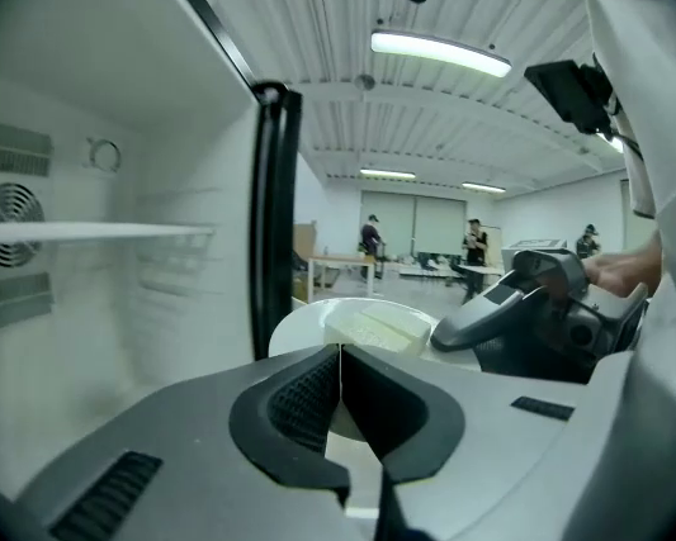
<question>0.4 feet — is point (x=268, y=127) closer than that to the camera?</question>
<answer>No.</answer>
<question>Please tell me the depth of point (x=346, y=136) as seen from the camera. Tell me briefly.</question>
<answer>Around 14.2 feet.</answer>
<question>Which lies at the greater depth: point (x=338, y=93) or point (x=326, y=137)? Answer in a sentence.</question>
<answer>Point (x=326, y=137) is more distant.</answer>
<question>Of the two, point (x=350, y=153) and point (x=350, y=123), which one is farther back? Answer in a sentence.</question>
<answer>My answer is point (x=350, y=153).</answer>
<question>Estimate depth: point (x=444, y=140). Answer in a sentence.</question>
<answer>The depth is 12.7 feet.</answer>
